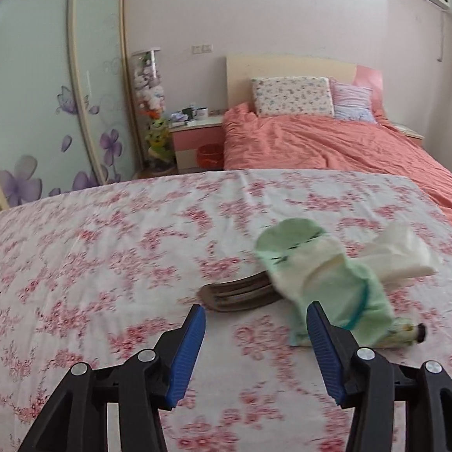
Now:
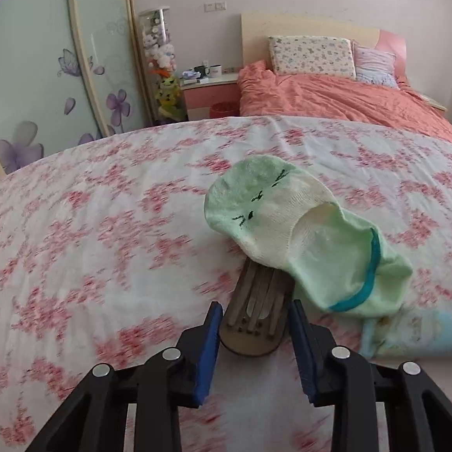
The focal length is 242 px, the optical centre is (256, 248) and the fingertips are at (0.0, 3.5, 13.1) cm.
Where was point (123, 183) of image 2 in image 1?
[126, 226]
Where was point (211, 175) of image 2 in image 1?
[192, 223]
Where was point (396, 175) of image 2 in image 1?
[338, 214]
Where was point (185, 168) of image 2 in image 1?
[173, 217]
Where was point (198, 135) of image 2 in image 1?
[183, 188]
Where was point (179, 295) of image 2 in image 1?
[168, 305]
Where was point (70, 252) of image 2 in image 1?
[87, 276]
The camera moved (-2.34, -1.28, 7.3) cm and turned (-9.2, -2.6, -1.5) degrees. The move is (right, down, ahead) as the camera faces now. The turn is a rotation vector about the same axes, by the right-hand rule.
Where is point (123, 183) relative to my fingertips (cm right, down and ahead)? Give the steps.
In image 1: (126, 226)
Lens distortion: large, but it mostly cancels out here
Corrected for the turn = (126, 226) rotated by (9.2, 2.6, 1.5) degrees = (137, 184)
Shift in x = 137 - 123 = 14 px
Pixels from centre = 137 - 256 = -119 px
Depth = (focal length * move right - pixels from centre * move ahead) / shift = (242 * (-2.34) - (-119) * 7.3) / 14 = (-566.28 - (-868.7)) / 14 = 302.42 / 14 = 21.6 cm
Right of the camera ~ -13.8 cm
Down from the camera ~ -6.8 cm
From the fingertips = (right, down, depth) - fingertips = (-13.8, -6.8, 21.6) - (0.0, 3.5, 13.1) = (-13.8, -10.3, 8.5) cm
Between the fingers? no
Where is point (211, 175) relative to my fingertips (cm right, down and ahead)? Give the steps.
In image 1: (192, 223)
Lens distortion: small
Corrected for the turn = (192, 223) rotated by (9.2, 2.6, 1.5) degrees = (203, 182)
Shift in x = 203 - 211 = -8 px, too small to triangulate
Depth by eye ~ 20.8 cm
Right of the camera ~ -4.1 cm
Down from the camera ~ -6.6 cm
From the fingertips = (right, down, depth) - fingertips = (-4.1, -6.6, 20.8) - (0.0, 3.5, 13.1) = (-4.1, -10.1, 7.7) cm
Between the fingers? no
